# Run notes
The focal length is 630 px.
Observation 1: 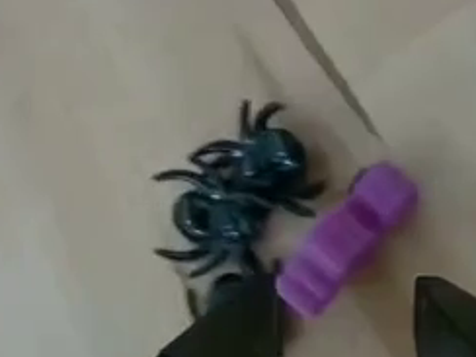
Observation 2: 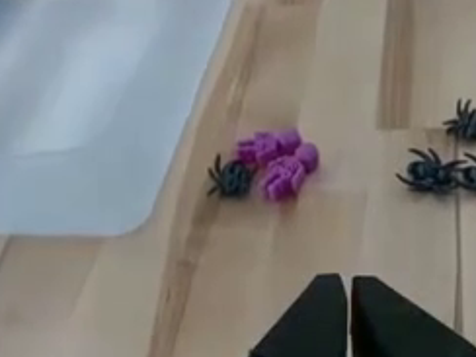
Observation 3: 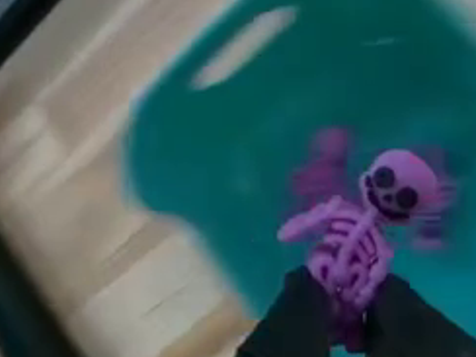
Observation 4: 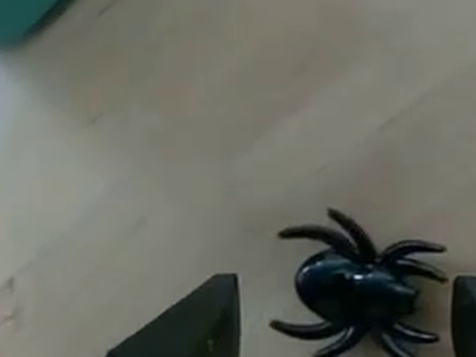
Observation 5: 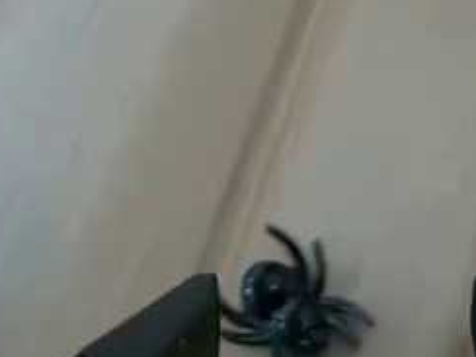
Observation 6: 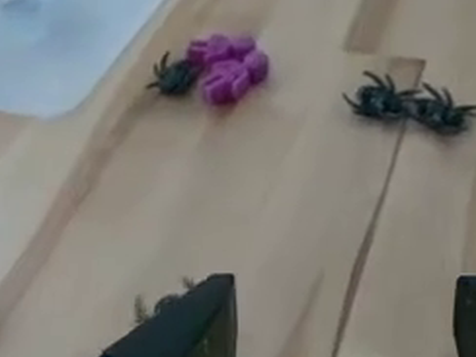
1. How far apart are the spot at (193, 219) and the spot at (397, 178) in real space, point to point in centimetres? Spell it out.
Eight centimetres.
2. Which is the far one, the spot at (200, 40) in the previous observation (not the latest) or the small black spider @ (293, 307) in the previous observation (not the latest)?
The spot at (200, 40) in the previous observation (not the latest).
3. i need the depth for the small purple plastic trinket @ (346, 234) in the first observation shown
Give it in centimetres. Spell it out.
Twelve centimetres.
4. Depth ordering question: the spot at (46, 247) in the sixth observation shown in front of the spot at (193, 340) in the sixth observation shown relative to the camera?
No.
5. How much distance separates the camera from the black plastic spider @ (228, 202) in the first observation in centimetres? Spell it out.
Fourteen centimetres.
